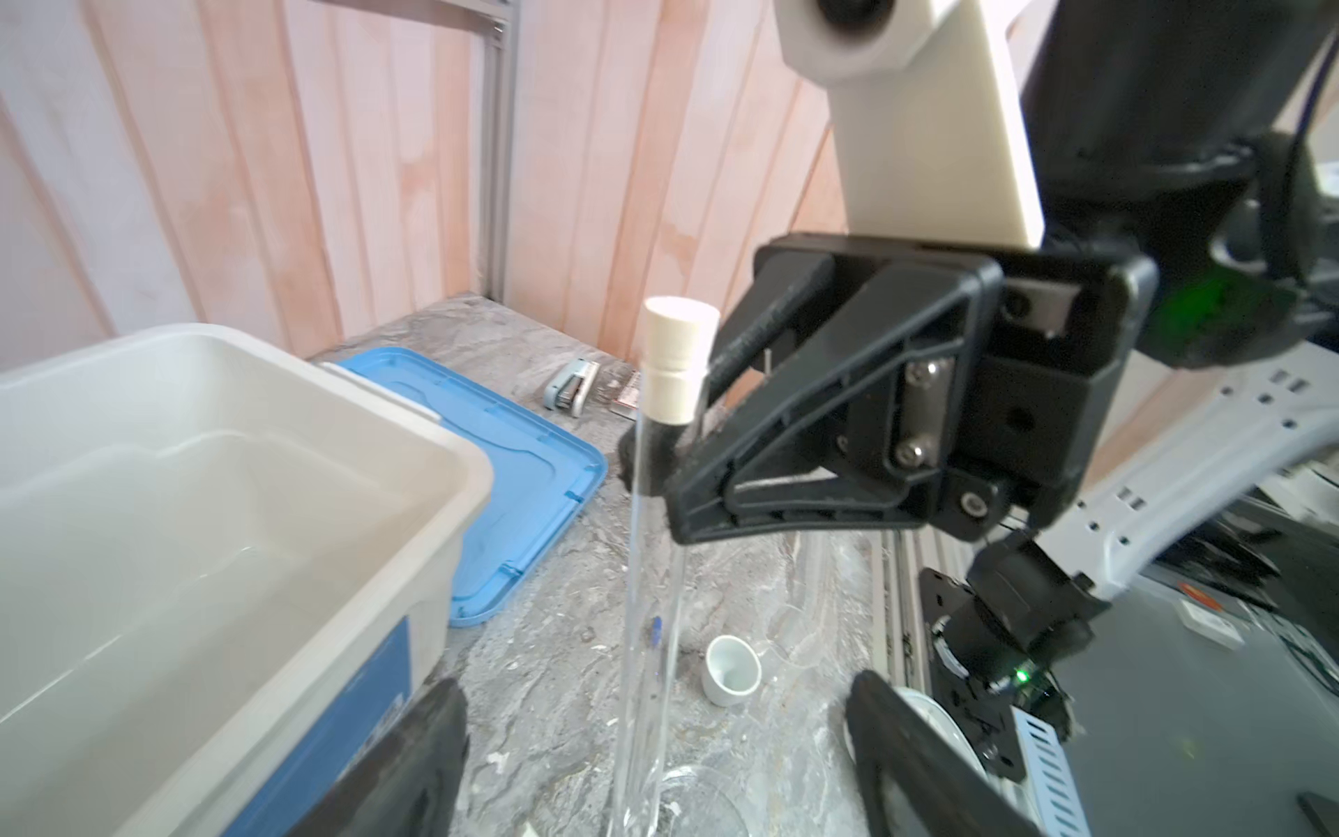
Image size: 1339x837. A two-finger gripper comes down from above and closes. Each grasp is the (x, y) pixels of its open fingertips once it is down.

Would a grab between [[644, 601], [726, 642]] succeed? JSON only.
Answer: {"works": false, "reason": "finger_hits_object"}

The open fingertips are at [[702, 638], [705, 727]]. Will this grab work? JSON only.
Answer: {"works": true}

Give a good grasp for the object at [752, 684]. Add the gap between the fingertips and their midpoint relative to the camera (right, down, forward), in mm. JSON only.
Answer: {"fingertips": [[690, 651], [755, 714]], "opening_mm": 66, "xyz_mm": [54, 192, 384]}

